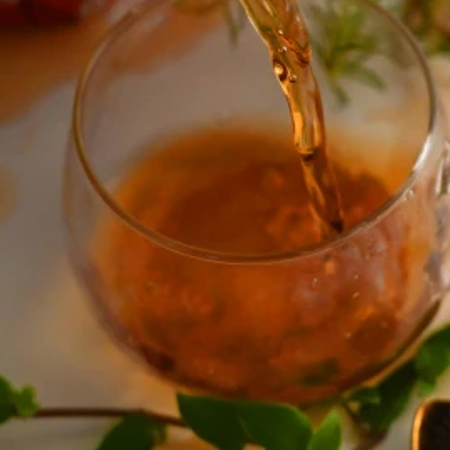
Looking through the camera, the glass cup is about 457 millimeters away.
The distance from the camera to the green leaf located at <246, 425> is 463 millimeters.
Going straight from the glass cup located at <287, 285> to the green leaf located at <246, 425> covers 34 millimeters.
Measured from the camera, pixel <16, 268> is 525 millimeters away.
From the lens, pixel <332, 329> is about 470 millimeters away.
